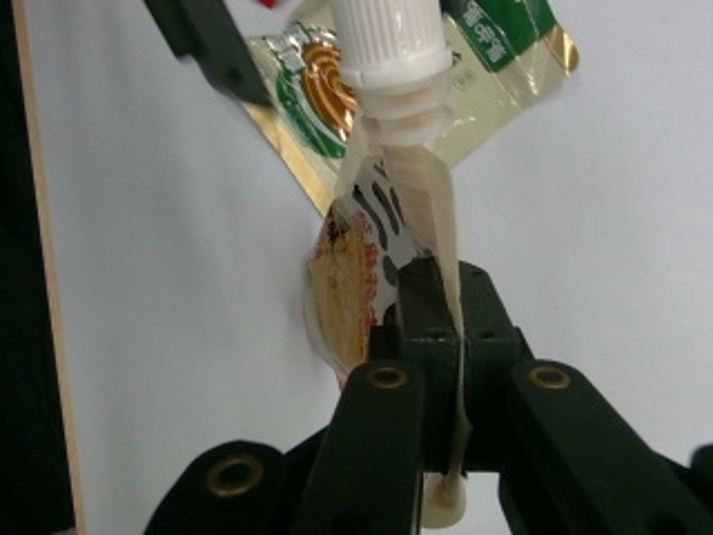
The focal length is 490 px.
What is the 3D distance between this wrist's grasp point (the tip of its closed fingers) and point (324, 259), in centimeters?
7.6

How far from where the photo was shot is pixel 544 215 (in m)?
0.278

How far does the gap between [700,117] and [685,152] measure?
0.030 meters

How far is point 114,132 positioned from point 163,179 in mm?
32

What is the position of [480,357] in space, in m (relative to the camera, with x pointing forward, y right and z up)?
(0.080, 0.021, -0.015)

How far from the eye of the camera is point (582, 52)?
29.4 cm

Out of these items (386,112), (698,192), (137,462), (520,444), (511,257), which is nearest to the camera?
(520,444)

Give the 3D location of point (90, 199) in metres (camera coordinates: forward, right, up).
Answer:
(0.242, -0.127, 0.033)

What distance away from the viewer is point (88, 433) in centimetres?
23.1

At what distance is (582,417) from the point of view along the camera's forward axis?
0.203 ft

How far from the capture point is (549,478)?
5.8 cm

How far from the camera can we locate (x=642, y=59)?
300 mm

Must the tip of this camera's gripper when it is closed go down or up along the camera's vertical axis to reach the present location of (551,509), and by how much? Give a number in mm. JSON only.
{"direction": "down", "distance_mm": 25}

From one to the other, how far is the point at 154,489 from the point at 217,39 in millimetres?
207

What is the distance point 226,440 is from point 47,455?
124 mm

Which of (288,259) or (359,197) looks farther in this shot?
(288,259)

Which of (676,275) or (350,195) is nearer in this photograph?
(350,195)

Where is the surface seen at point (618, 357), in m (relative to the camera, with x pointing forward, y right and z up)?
(0.276, 0.156, -0.054)

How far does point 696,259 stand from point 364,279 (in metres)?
0.257

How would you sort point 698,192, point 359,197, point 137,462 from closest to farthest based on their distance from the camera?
1. point 359,197
2. point 137,462
3. point 698,192

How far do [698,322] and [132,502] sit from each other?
0.331m

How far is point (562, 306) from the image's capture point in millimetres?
274

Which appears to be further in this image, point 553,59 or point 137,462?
point 553,59

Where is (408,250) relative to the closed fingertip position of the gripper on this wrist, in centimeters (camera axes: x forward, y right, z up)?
(0.5, -0.5, 1.0)

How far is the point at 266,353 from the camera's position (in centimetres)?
24.7

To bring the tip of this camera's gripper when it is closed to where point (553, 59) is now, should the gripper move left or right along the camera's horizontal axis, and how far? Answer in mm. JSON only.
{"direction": "right", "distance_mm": 97}

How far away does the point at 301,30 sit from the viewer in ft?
0.811
